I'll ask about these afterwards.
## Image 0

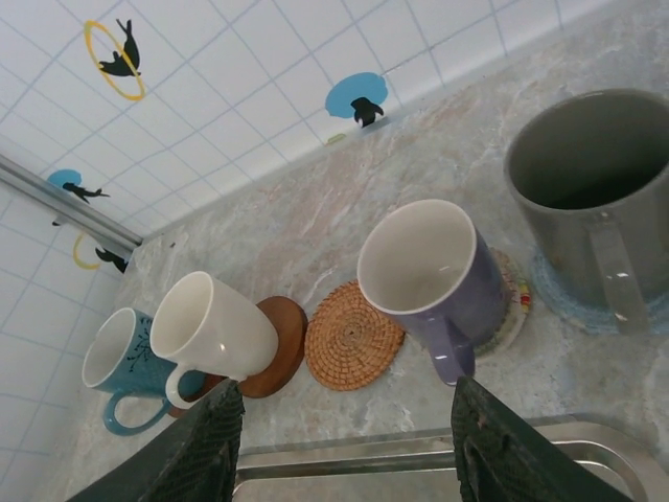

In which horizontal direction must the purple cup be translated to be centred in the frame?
left
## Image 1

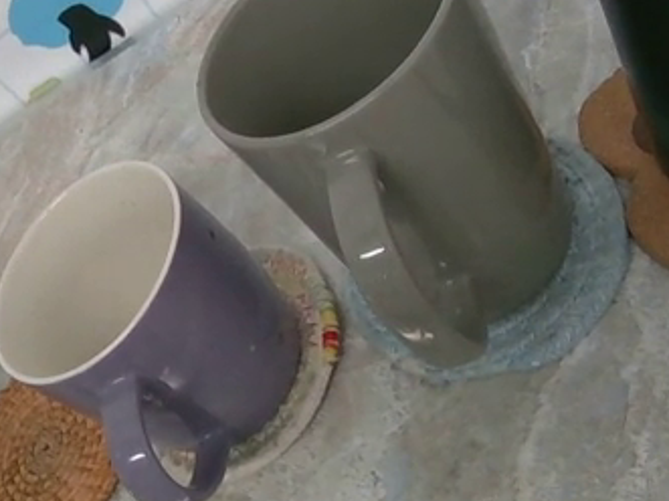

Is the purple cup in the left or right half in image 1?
left
